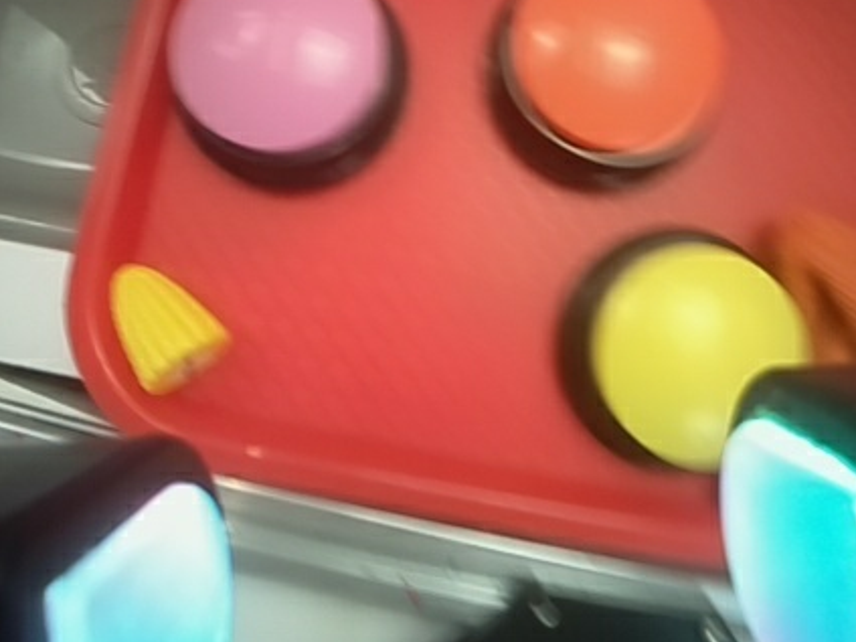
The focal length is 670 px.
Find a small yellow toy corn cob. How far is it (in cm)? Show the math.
Location: (162, 327)
Endpoints: (126, 356), (189, 293)
Span in pixels = sqrt((189 - 126)^2 + (356 - 293)^2) = 89 px
Real span: about 3.1 cm
Depth = focal length * real span / span in pixels = 670 * 3.1 / 89 = 23.3 cm
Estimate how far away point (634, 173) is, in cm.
26.0
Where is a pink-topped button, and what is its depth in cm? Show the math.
Location: (278, 53)
Endpoints: (168, 59), (399, 59)
Span in pixels = 399 - 168 = 231 px
Real span: about 7.8 cm
Depth = focal length * real span / span in pixels = 670 * 7.8 / 231 = 22.6 cm
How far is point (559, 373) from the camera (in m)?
0.249
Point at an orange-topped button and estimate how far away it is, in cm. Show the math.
Location: (614, 53)
Endpoints: (508, 14), (716, 98)
Span in pixels = sqrt((716 - 508)^2 + (98 - 14)^2) = 224 px
Real span: about 8.1 cm
Depth = focal length * real span / span in pixels = 670 * 8.1 / 224 = 24.2 cm
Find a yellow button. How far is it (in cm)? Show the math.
Location: (695, 349)
Endpoints: (597, 436), (747, 255)
Span in pixels = sqrt((747 - 597)^2 + (436 - 255)^2) = 235 px
Real span: about 8.4 cm
Depth = focal length * real span / span in pixels = 670 * 8.4 / 235 = 23.9 cm
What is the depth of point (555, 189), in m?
0.257
